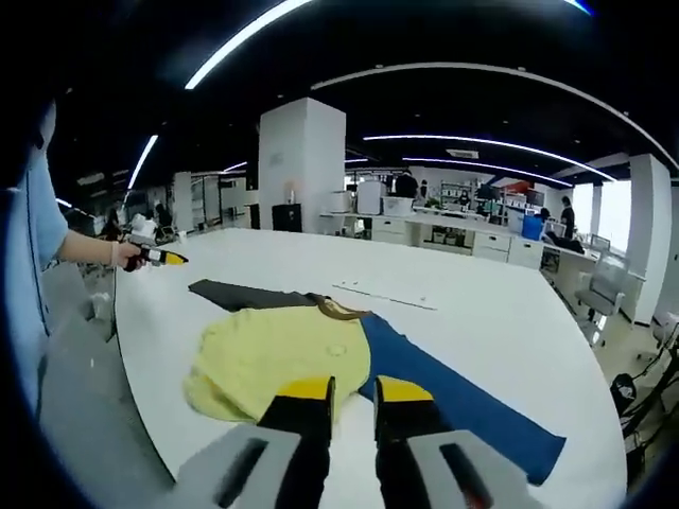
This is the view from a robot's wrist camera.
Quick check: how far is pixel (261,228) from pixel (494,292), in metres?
About 3.373 metres
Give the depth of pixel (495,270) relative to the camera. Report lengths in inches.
About 30.2 inches
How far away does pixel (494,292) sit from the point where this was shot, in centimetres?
About 58.1 centimetres
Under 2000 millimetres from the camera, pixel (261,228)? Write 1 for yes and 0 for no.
0
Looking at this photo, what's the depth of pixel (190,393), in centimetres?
About 22.3 centimetres
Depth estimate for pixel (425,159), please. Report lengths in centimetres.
About 550.6 centimetres
